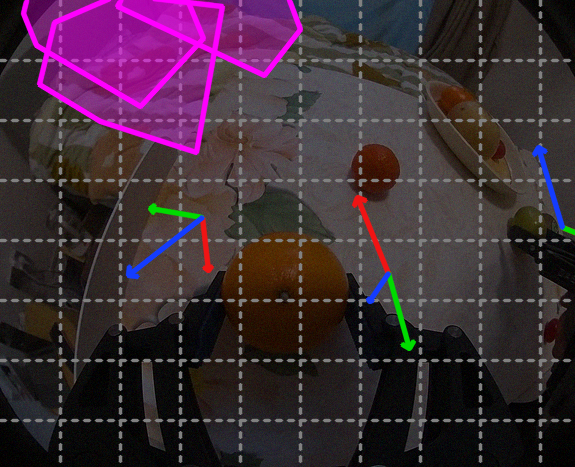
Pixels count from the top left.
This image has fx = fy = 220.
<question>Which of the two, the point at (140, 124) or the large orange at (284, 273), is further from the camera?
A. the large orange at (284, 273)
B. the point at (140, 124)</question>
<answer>B</answer>
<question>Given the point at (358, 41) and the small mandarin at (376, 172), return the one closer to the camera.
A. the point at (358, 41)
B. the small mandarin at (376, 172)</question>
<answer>B</answer>
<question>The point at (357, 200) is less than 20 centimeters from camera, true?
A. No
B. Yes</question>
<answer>B</answer>
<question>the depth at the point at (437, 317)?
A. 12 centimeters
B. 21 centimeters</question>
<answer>A</answer>
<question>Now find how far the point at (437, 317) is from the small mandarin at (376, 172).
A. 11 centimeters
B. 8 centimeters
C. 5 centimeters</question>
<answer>A</answer>
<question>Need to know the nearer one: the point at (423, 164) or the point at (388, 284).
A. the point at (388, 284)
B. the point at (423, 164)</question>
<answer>A</answer>
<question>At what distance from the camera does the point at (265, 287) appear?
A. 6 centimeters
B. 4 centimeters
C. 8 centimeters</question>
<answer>C</answer>
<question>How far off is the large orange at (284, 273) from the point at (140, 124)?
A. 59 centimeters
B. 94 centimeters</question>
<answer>A</answer>
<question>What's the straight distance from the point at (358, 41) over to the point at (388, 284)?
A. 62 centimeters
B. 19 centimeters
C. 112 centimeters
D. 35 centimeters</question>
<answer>C</answer>
